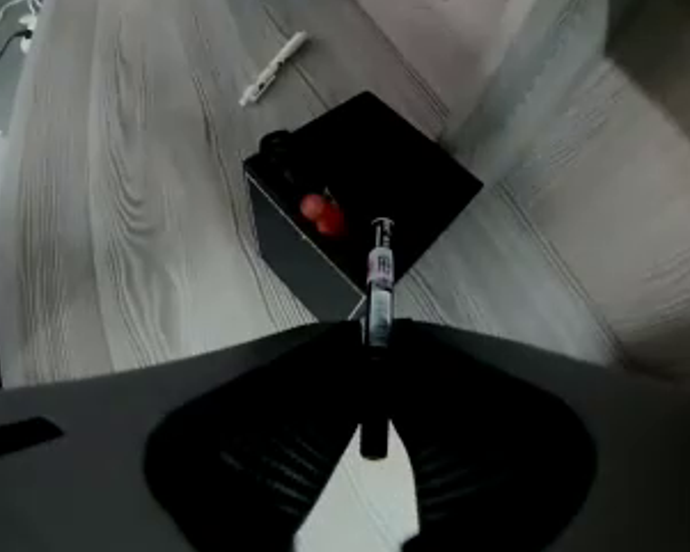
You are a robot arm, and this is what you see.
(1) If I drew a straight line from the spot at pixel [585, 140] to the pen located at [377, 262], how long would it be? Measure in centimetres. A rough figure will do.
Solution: About 22 cm, straight-line.
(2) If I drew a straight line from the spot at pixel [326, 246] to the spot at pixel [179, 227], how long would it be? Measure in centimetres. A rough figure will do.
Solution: About 17 cm, straight-line.
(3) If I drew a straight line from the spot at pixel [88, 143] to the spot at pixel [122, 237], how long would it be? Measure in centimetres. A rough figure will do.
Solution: About 11 cm, straight-line.
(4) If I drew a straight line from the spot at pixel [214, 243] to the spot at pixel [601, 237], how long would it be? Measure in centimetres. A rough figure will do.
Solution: About 31 cm, straight-line.
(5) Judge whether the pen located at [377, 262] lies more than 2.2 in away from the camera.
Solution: Yes.
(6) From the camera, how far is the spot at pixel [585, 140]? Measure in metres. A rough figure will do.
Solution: It's about 0.22 m away.
